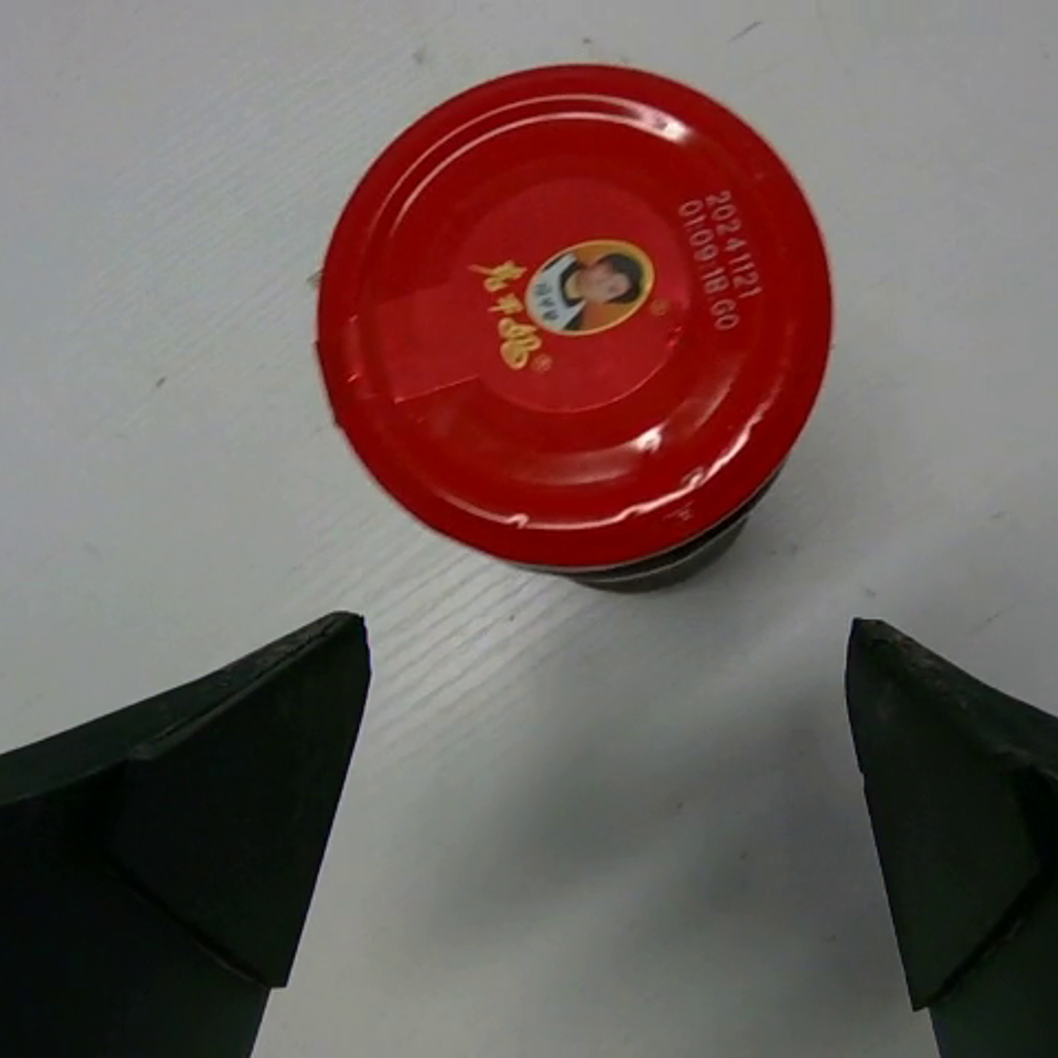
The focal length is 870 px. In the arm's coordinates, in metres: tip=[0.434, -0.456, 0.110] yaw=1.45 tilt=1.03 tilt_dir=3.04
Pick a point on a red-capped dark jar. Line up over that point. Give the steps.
Red-capped dark jar: at (574, 303)
Going straight down, the gripper lands at: (626, 646)
Offset right in the picture ≈ -0.001 m
Offset up in the picture ≈ 0.038 m
Picture right, in the arm's axes = (cos(yaw), sin(yaw)) = (cos(1.45), sin(1.45)) = (0.121, 0.993)
Picture up, in the arm's axes = (-sin(yaw), cos(yaw)) = (-0.993, 0.121)
Move = offset right * picture right + offset up * picture up = -0.001 * (0.121, 0.993) + 0.038 * (-0.993, 0.121) = (-0.038, 0.004) m
New position = tip + move = (0.434, -0.456) + (-0.038, 0.004) = (0.396, -0.452) m
Length of the move = sqrt((-0.038)^2 + 0.004^2) = 0.038 m
Lined up before the move (within 0.02 m)? 0.038 >= 0.02, so no
